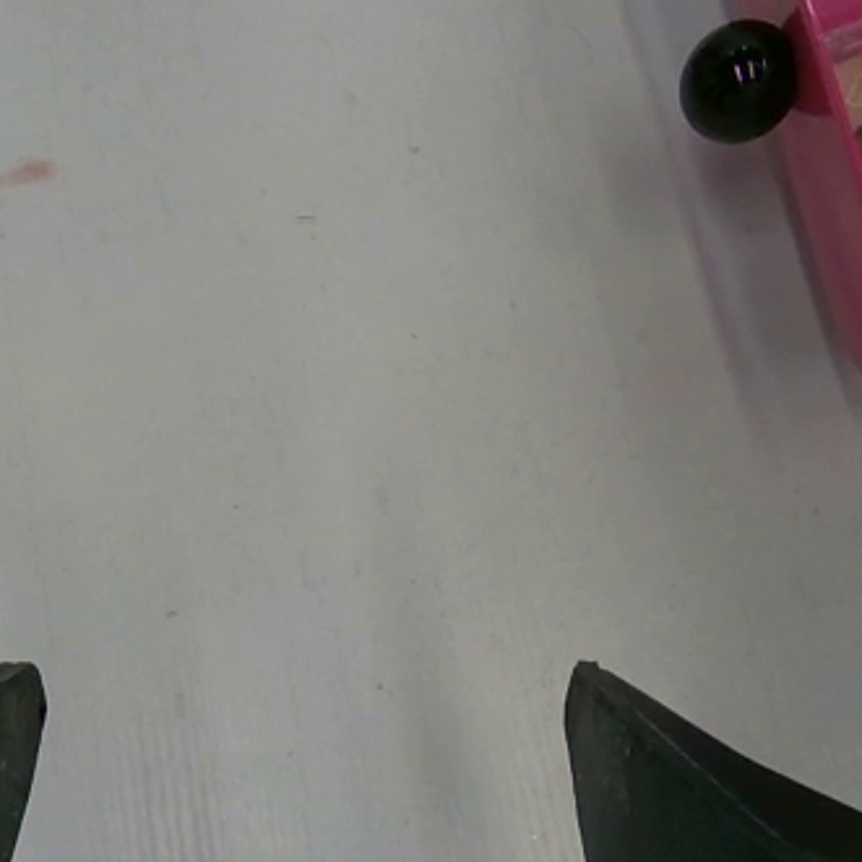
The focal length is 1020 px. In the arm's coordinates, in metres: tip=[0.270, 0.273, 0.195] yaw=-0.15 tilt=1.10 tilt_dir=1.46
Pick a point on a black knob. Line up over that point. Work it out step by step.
Black knob: at (740, 71)
Spot straight below the gripper: (361, 753)
Offset right in the image ≈ 0.102 m
Offset up in the image ≈ 0.171 m
Image right, in the arm's axes = (cos(yaw), sin(yaw)) = (cos(-0.15), sin(-0.15)) = (0.989, -0.149)
Image up, in the arm's axes = (-sin(yaw), cos(yaw)) = (0.149, 0.989)
Move = offset right · image right + offset up · image up = 0.102 · (0.989, -0.149) + 0.171 · (0.149, 0.989) = (0.126, 0.154) m
Goal = tip + move = (0.270, 0.273) + (0.126, 0.154) = (0.396, 0.427) m
Length of the move = √(0.126² + 0.154²) = 0.199 m
Lined up already (within 0.02 m)? 0.199 ≥ 0.02, so no
